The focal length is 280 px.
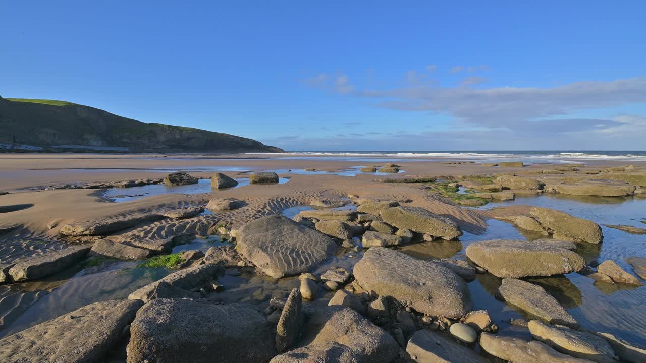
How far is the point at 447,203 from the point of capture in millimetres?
11922

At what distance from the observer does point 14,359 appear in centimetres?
286

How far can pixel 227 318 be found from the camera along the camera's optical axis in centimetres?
348

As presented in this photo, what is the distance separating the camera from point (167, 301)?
139 inches

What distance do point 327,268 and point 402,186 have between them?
11.5 meters

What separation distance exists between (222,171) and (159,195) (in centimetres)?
1526

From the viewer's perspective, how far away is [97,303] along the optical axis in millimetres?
4102

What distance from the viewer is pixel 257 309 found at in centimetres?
405

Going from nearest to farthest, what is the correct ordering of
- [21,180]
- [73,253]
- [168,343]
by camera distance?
[168,343] → [73,253] → [21,180]

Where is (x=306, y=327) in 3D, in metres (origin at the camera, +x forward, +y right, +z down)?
(3.66, -0.22, 1.94)

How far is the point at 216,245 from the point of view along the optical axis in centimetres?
747

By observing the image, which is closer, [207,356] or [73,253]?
[207,356]

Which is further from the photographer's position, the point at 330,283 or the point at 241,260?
the point at 241,260

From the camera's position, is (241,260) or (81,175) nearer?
(241,260)

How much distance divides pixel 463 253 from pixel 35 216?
12729 mm

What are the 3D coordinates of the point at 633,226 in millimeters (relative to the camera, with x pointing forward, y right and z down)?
(9156, 10258, 1475)

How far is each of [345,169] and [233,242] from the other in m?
23.0

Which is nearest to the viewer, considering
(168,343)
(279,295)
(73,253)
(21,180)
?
(168,343)

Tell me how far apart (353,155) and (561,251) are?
6851 cm

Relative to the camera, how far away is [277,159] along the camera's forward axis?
4759cm

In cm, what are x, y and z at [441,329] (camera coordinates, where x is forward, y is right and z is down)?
(399, 170, 213)

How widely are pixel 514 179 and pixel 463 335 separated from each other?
649 inches

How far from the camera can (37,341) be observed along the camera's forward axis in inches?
125
